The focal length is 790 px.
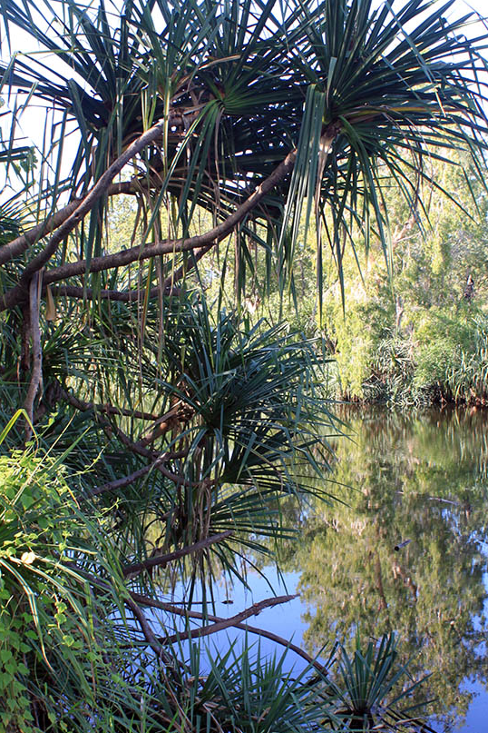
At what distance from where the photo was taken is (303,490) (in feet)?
14.0

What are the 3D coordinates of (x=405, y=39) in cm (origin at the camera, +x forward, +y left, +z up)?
(303, -61, 122)

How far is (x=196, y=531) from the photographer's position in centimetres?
433

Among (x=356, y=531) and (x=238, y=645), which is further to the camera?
(x=356, y=531)

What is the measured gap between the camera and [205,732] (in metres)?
3.78

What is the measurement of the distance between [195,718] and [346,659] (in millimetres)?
1306

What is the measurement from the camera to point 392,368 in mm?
23944

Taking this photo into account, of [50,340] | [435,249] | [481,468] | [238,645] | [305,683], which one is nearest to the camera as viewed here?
[50,340]

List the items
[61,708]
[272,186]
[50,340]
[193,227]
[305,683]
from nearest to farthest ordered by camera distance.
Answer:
[61,708]
[272,186]
[50,340]
[305,683]
[193,227]

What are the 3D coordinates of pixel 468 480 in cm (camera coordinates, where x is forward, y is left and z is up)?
(1306, -374, -191)

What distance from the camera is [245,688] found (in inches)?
153

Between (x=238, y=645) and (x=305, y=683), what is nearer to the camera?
(x=305, y=683)

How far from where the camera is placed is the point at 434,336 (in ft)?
78.4

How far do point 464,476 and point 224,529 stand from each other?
9855 mm

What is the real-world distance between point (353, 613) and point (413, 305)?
19.4m

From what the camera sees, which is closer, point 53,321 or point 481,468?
point 53,321

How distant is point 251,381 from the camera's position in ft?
13.1

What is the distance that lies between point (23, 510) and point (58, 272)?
137cm

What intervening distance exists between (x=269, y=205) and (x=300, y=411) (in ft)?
3.38

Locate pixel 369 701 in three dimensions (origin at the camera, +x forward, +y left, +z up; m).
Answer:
(4.70, -0.77, -2.04)

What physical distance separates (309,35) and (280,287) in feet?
3.30

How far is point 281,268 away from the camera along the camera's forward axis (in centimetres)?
351

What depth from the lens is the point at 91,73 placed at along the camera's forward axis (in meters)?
3.51
